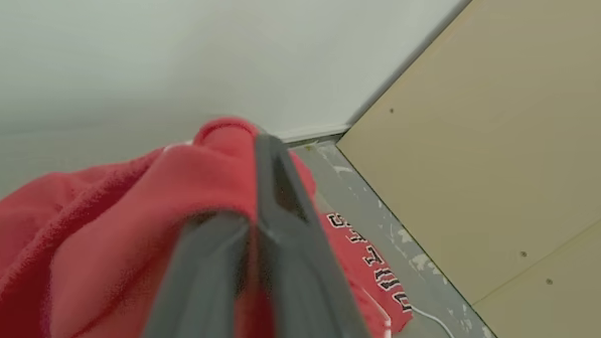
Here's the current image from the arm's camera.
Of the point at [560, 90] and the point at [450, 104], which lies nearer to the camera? point at [560, 90]
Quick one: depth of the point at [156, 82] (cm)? 73.6
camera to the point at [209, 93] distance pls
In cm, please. 86.4
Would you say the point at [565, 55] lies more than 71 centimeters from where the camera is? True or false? True.
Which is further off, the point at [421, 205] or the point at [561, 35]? point at [421, 205]
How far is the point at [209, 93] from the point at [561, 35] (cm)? 73.3
